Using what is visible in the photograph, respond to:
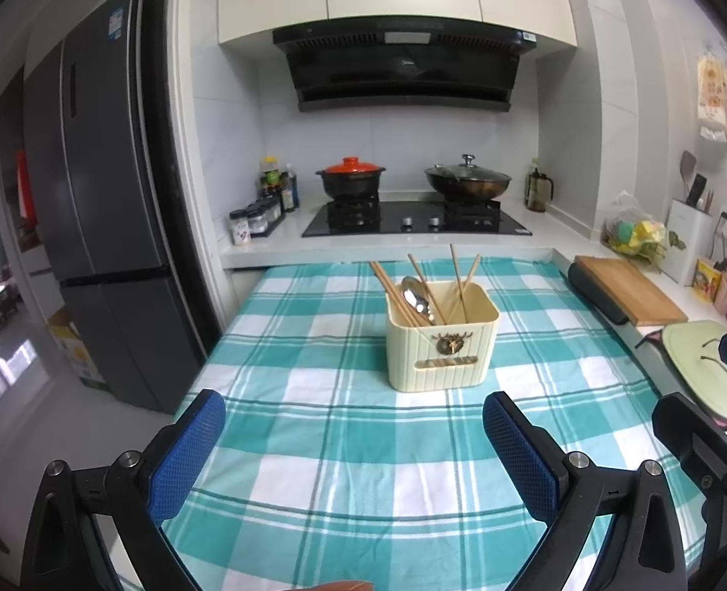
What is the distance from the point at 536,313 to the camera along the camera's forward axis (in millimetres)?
626

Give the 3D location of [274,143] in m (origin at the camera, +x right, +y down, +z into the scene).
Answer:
(-0.398, -0.697, 1.247)

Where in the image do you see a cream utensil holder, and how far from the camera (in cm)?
[442,347], 41.8 cm

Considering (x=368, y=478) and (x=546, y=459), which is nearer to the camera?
(x=546, y=459)

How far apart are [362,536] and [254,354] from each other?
1.286 ft

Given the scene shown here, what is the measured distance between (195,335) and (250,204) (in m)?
0.525

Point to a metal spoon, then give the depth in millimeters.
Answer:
[417, 297], 502 millimeters

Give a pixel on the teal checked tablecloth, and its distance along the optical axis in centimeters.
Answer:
(344, 454), 37.3 centimeters

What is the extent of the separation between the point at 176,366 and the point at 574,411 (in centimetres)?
129.6

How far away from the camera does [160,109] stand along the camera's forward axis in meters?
0.597

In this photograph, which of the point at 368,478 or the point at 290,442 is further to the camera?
the point at 290,442

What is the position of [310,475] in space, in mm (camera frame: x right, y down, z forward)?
(-66, 230, 344)

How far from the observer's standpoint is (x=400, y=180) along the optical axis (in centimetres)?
133.0

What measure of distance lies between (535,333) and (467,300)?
0.200 meters

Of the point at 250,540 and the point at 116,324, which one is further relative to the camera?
the point at 116,324

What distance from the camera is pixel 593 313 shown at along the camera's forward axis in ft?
2.008

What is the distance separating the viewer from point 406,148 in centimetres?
125.0

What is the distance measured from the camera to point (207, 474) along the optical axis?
332mm

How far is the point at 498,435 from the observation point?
3.72 inches

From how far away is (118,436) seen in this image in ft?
3.660
